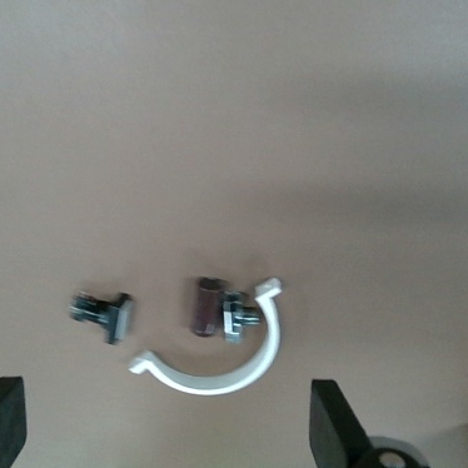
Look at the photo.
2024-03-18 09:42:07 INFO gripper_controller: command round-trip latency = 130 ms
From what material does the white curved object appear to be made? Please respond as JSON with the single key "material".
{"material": "plastic"}

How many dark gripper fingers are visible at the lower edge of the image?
Two dark gripper fingers are visible.

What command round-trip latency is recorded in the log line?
The recorded command round-trip latency is 130 ms.

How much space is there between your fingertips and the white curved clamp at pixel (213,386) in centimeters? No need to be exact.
43 cm

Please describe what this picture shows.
The picture shows a few small items on a plain beige surface, including a white curved piece, a dark brown cylinder and small dark and metallic parts, with parts of a black gripper at the lower edge.

